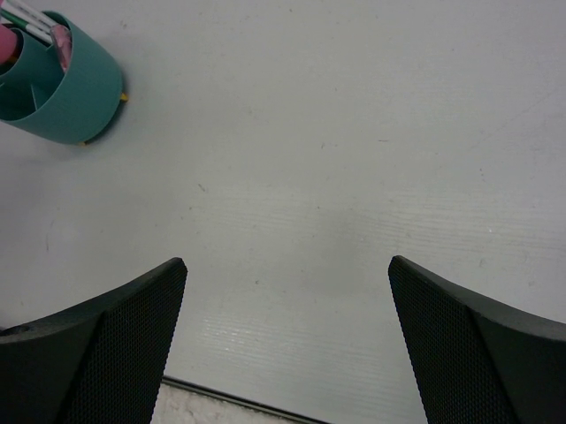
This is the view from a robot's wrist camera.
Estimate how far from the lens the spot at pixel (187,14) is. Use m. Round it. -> It's roughly 0.48 m from the lens.
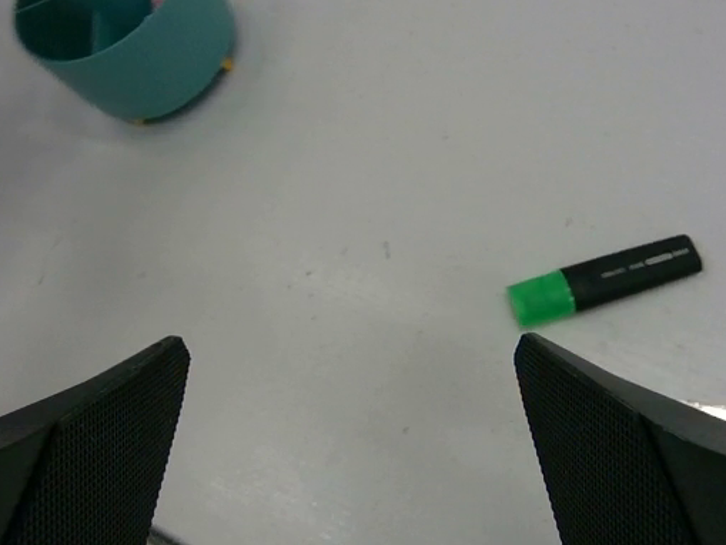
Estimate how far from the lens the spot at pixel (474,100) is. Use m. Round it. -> It's roughly 0.39 m from the lens.
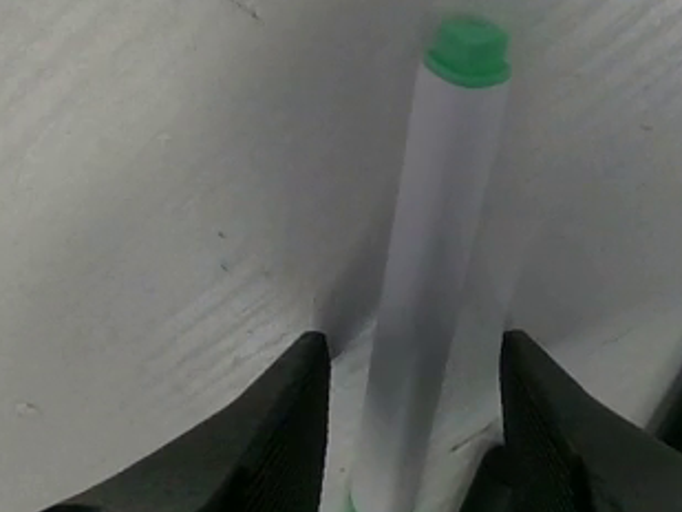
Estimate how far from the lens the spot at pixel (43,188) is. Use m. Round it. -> It's roughly 0.14 m from the lens.
